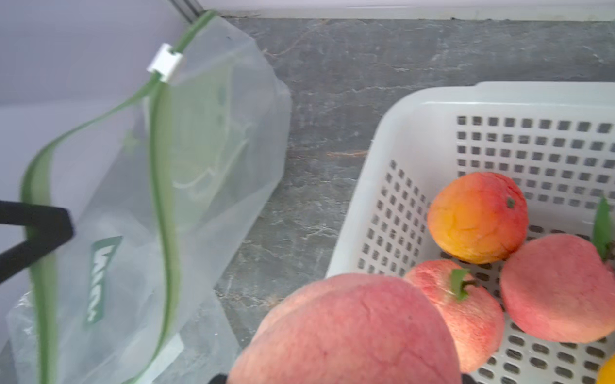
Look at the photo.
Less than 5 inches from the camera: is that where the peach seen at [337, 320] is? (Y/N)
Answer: Y
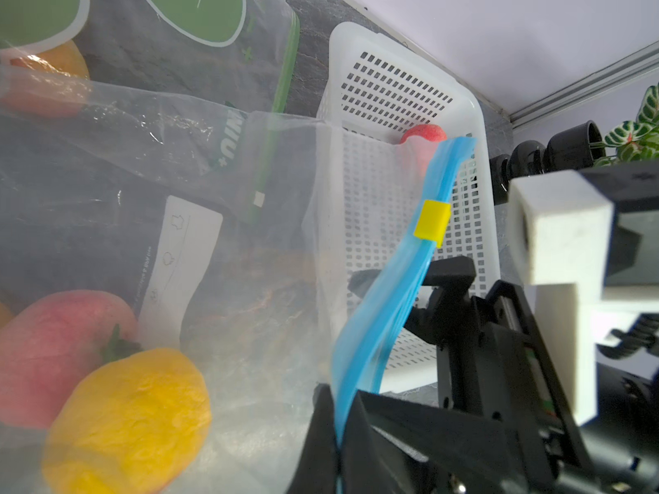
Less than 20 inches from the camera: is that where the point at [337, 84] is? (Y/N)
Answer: Y
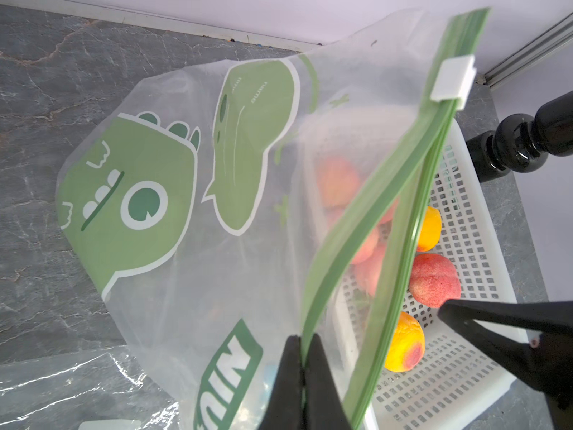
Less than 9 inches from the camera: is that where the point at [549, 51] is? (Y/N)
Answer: N
